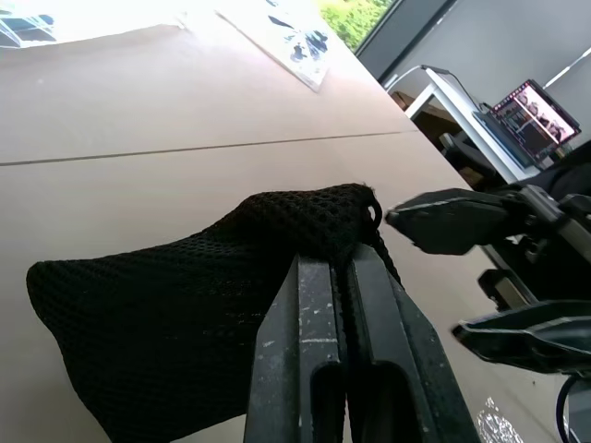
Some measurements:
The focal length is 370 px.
Q: Say the depth of point column 522, row 354. Report lengths in cm. Reply in plain English.
A: Estimated at 11.0 cm.
Q: Does point column 578, row 367 or point column 148, row 170 sit farther from the camera? Reply in plain English.
A: Farther: point column 148, row 170
Q: distance from camera to point column 548, row 171? Report lengths in cm. Reply in plain English.
A: About 97.0 cm.
